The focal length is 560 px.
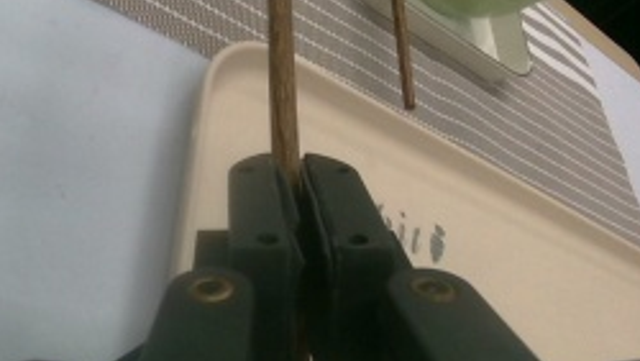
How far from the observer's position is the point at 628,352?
0.329 meters

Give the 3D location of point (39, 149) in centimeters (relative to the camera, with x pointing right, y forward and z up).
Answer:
(-7.9, 14.6, 0.9)

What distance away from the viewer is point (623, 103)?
1.732ft

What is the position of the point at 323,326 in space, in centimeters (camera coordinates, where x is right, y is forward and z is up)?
(0.0, 8.0, -2.0)

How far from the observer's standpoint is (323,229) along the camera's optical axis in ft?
0.274

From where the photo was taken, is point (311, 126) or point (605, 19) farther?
point (605, 19)

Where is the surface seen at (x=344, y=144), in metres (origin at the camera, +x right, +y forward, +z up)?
(0.009, 0.236, 0.015)

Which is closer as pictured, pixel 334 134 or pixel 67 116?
pixel 67 116

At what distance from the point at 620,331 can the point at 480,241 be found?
12.0 cm

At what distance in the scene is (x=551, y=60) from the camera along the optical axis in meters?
0.457

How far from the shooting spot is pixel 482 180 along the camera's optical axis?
291mm

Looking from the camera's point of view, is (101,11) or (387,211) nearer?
(101,11)

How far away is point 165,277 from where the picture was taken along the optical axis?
156mm

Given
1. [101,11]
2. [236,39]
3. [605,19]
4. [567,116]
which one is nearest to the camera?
[101,11]

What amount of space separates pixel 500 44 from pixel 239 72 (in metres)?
0.230

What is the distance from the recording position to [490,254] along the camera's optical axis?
27.5cm

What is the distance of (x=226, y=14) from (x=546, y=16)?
358mm

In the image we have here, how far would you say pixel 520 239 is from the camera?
0.300 meters

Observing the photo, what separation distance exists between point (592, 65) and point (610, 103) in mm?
40

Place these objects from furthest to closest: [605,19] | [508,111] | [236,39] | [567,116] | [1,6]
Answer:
[605,19]
[567,116]
[508,111]
[236,39]
[1,6]

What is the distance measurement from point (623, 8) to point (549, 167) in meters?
1.271

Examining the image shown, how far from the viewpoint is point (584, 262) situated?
33.9 cm

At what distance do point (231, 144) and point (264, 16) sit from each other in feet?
0.253
